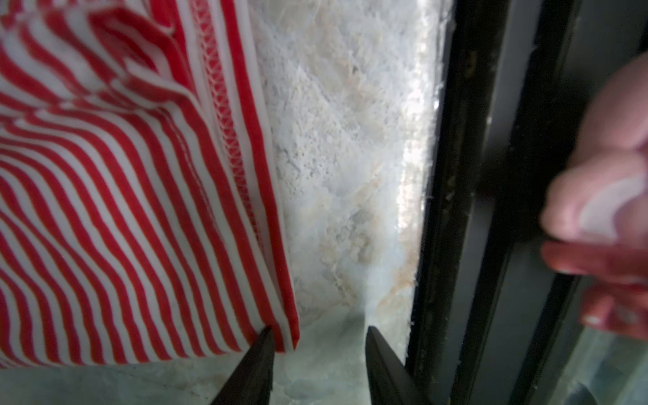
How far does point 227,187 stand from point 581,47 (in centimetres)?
11.3

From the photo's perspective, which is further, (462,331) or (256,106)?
(462,331)

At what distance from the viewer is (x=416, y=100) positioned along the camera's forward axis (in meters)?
0.072

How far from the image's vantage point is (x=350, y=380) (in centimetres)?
11.8

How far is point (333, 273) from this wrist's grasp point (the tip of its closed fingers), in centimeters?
2.6

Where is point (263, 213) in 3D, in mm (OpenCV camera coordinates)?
(-21, 2, 84)

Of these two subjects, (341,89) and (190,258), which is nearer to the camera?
(341,89)

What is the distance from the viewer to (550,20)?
0.063 m

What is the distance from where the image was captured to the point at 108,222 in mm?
87

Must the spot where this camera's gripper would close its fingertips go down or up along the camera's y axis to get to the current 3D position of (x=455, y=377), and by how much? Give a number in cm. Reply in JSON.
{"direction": "down", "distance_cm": 2.8}

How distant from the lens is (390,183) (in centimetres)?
8.1

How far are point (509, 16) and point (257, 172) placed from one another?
84 mm

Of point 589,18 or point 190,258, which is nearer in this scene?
point 589,18

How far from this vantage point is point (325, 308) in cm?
10.3

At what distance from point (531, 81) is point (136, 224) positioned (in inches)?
5.54

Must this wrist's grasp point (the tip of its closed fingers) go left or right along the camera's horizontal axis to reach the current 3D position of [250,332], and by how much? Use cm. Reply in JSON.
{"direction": "left", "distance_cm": 3.0}

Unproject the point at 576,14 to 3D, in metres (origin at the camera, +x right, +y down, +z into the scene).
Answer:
(0.069, -0.049, 0.061)

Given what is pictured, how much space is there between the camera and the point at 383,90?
0.071 metres

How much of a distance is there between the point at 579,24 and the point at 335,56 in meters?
0.066

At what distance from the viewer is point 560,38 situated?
0.063 metres

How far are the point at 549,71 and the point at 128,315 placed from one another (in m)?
0.178

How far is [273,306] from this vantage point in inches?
3.77

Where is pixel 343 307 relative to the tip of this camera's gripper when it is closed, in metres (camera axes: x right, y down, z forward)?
(0.011, -0.009, 0.008)

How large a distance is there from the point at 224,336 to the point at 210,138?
0.265 feet

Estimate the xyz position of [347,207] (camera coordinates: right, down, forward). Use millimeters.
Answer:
(10, 0, 85)
